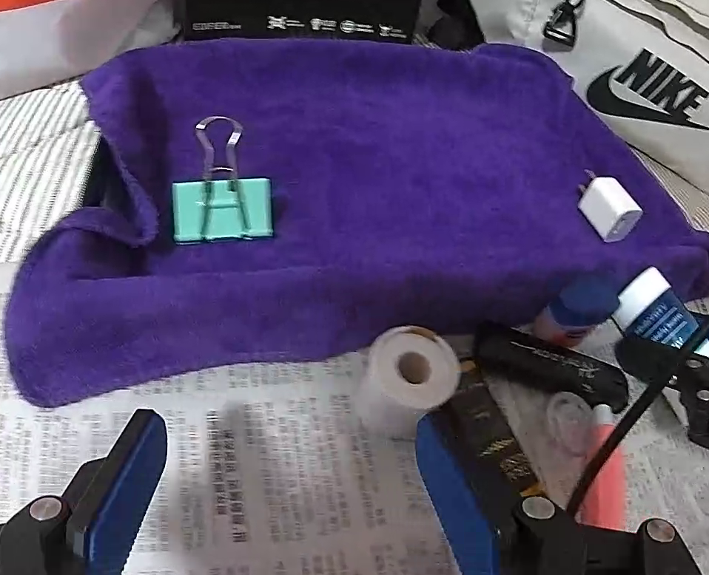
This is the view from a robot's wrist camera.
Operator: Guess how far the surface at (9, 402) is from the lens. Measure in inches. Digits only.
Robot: 5
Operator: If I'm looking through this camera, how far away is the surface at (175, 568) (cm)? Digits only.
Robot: 11
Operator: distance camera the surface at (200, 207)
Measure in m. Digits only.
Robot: 0.18
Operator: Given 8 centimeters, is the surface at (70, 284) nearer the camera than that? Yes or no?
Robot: no
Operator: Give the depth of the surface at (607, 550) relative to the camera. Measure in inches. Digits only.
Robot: 3
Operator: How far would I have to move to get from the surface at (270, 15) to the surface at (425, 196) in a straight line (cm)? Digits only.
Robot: 23
